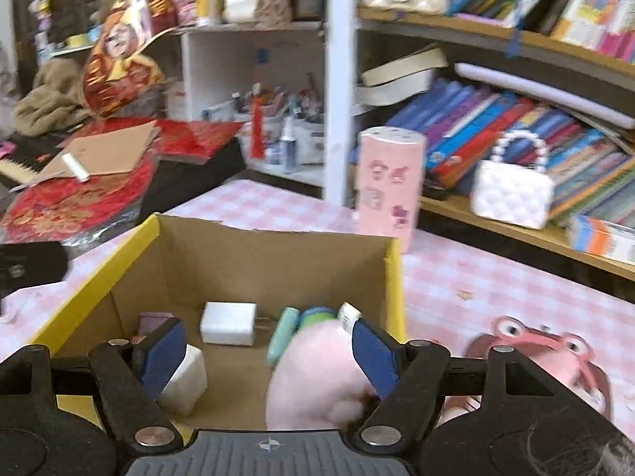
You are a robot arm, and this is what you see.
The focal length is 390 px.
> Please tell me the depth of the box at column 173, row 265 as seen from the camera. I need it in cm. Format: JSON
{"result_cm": 39.0}
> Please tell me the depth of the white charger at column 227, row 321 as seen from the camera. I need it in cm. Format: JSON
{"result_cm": 36.4}
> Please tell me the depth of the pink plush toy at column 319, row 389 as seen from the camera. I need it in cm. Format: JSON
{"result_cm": 23.3}
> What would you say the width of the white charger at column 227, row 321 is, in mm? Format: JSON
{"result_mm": 52}
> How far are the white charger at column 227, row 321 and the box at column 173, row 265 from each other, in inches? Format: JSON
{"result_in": 3.3}
